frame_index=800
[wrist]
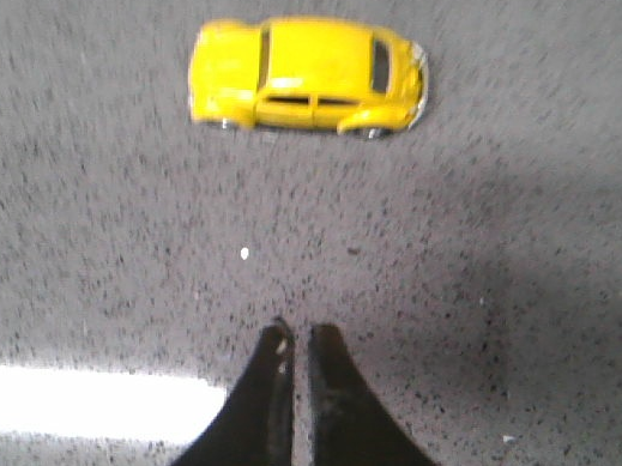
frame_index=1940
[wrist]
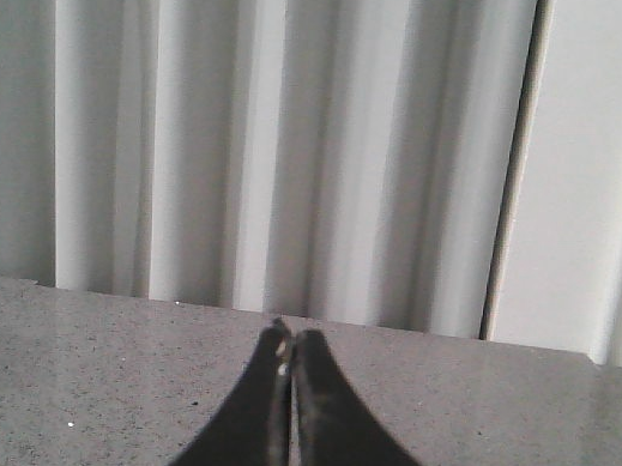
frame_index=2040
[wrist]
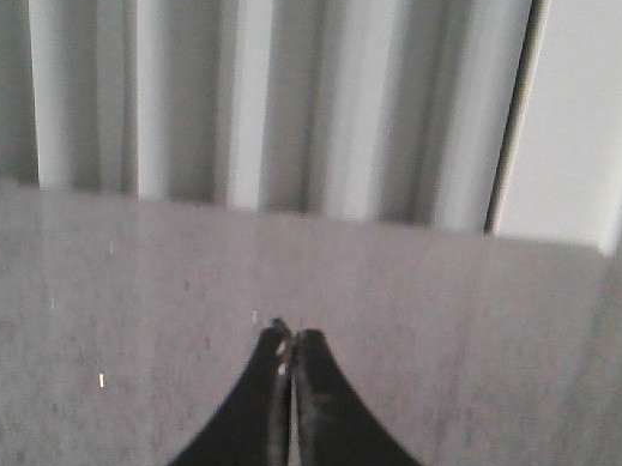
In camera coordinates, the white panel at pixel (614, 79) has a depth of 0.591 m.
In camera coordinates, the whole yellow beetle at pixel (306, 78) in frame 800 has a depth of 0.244 m.
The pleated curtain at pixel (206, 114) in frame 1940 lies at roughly 0.687 m from the camera.
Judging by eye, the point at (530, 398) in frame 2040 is 0.399 m from the camera.
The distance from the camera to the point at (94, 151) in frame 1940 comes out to 0.701 m.
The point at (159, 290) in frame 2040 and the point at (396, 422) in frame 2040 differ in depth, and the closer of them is the point at (396, 422) in frame 2040.
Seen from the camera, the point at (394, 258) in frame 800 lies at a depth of 0.269 m.
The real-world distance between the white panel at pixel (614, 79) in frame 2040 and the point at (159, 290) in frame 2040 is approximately 0.482 m.
